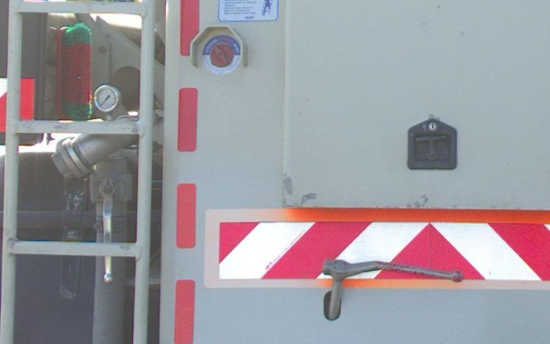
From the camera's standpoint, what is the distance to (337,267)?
5844 mm

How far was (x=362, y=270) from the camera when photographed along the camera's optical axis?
5.87 metres

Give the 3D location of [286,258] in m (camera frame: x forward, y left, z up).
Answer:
(5.88, -0.03, -0.21)

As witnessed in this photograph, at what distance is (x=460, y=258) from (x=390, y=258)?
169 millimetres

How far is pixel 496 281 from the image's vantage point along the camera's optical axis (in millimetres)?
5842

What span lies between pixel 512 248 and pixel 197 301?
80 centimetres

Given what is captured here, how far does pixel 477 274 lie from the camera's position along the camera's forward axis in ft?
19.1

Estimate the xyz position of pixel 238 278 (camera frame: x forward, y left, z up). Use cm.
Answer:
(594, 9, -26)

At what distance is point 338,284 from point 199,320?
36cm

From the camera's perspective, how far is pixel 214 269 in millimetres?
6093

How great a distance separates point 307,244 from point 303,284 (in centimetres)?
11

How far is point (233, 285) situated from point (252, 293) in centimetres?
5

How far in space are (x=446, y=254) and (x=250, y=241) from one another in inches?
19.0

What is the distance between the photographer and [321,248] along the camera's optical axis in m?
5.85

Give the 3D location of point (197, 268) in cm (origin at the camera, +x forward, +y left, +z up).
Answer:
(599, 19, -24)

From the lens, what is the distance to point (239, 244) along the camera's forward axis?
5.96 m

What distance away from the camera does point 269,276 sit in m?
5.87

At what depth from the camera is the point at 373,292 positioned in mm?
5880
